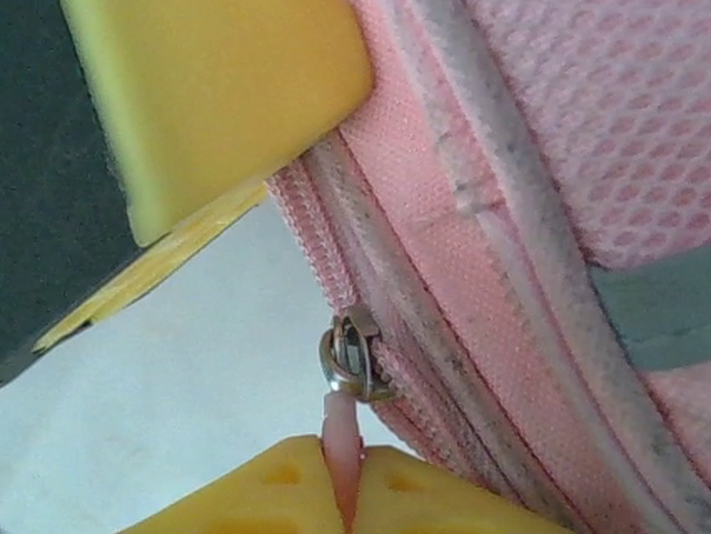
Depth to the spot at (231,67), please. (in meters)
0.079 m
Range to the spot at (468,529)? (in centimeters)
7.2 cm
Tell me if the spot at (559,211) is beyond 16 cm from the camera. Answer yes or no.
No
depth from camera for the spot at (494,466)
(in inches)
3.4 in
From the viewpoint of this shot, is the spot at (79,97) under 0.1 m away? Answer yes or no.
Yes
